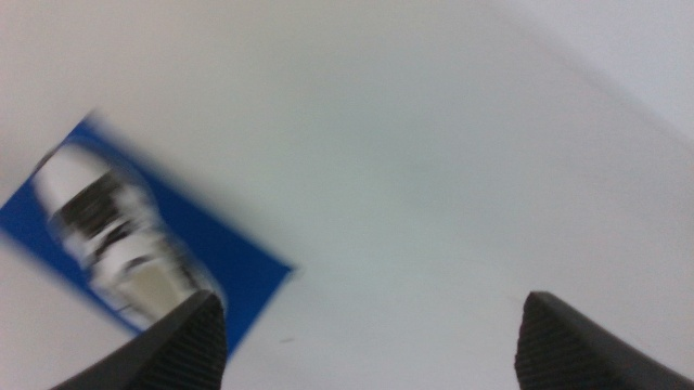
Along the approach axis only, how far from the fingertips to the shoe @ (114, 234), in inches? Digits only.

6.9

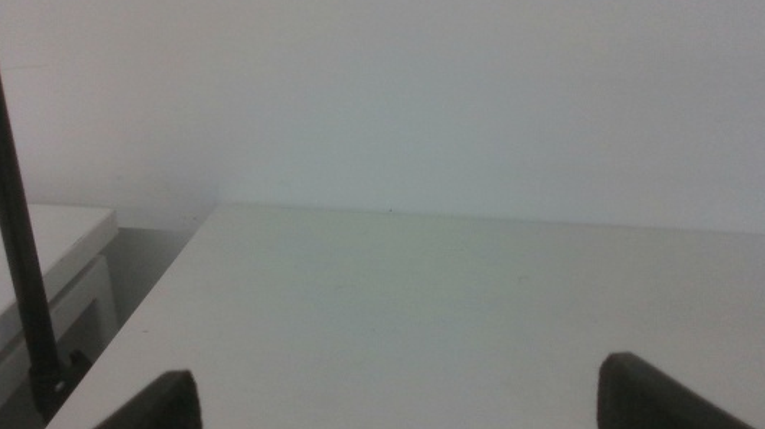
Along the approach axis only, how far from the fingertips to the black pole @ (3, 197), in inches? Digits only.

12.3

